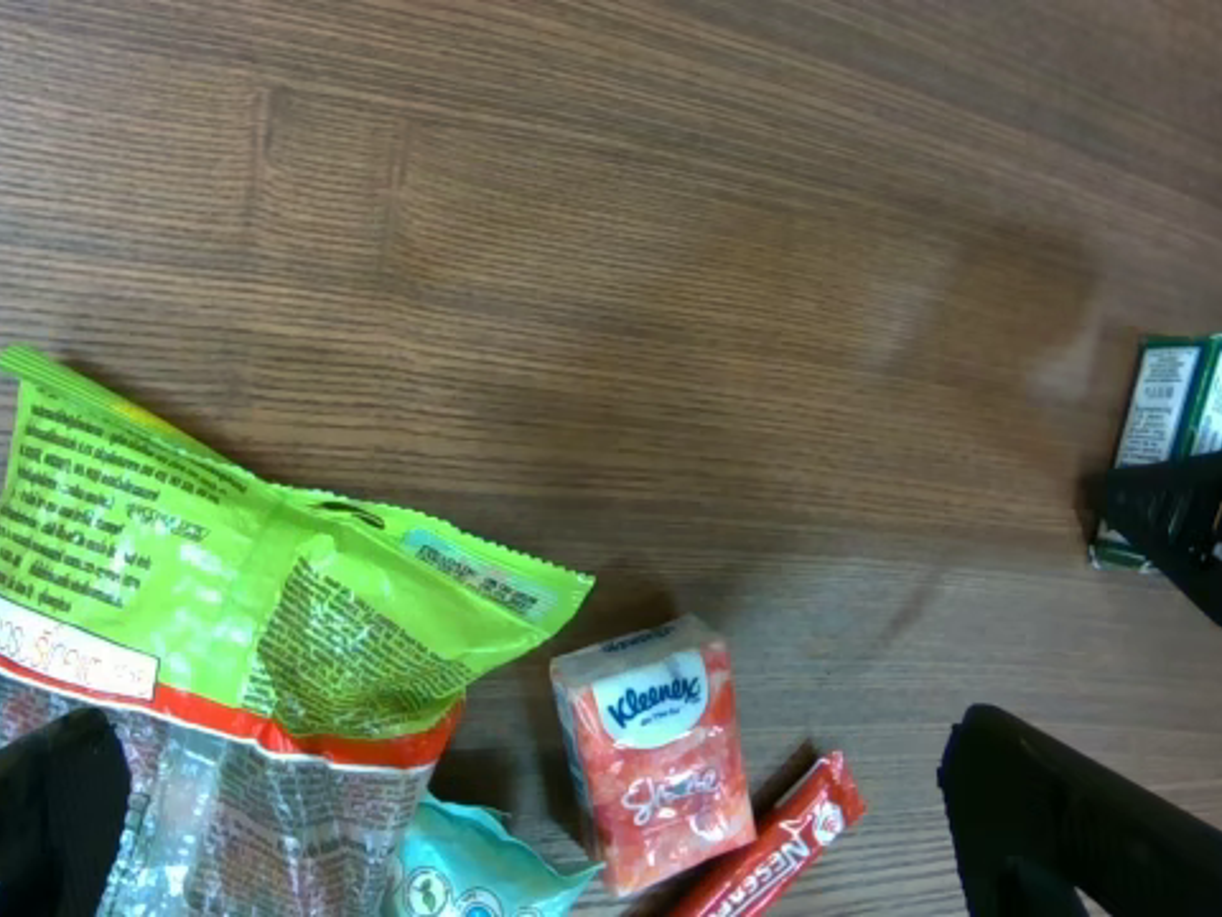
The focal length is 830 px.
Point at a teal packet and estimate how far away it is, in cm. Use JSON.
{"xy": [472, 874], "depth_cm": 23.2}
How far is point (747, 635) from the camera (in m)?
0.29
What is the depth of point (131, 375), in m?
0.21
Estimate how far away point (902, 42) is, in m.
0.29
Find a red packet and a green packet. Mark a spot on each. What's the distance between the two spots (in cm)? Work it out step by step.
Red packet: pixel (642, 686), depth: about 24.3 cm
Green packet: pixel (278, 620), depth: about 18.6 cm
Offset in the image plane: about 9.4 cm
Depth offset = 24.3 - 18.6 = 5.7 cm
Total distance = sqrt(offset in the image plane^2 + depth offset^2) = sqrt(9.4^2 + 5.7^2) = 11.0 cm
